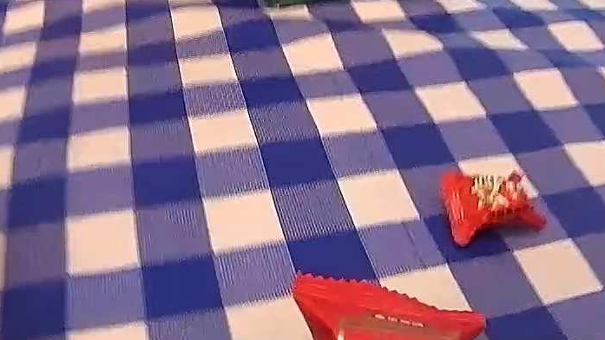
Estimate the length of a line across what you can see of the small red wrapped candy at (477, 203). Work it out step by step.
Physical span ~ 3.6 cm
Opposite edges: (444, 211), (531, 192)
Span in the image = sqrt((531 - 444)**2 + (211 - 192)**2) = 89 px
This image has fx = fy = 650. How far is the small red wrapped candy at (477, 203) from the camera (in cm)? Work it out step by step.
Distance from the camera = focal length * physical span / span in the image = 650 * 3.6 / 89 = 26.3 cm
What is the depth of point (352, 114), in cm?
30.1
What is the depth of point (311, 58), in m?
0.333
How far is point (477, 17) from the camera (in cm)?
38.6
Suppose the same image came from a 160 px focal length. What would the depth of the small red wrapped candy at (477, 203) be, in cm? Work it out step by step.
Distance from the camera = focal length * physical span / span in the image = 160 * 3.6 / 89 = 6.5 cm
